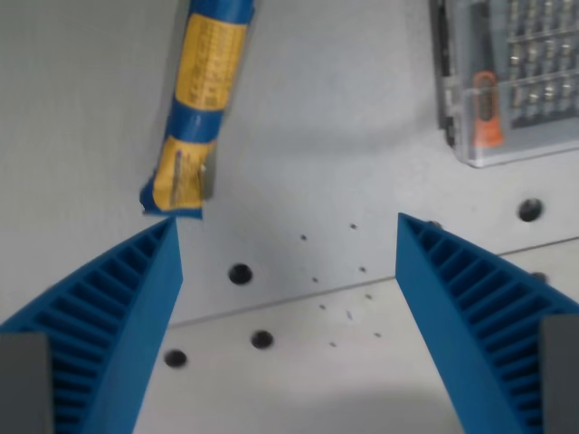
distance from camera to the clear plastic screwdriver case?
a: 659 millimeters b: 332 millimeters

b

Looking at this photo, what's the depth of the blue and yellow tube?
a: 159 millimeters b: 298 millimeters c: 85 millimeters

b

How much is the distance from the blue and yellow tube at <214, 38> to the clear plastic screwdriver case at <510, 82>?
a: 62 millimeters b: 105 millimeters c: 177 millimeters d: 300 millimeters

c

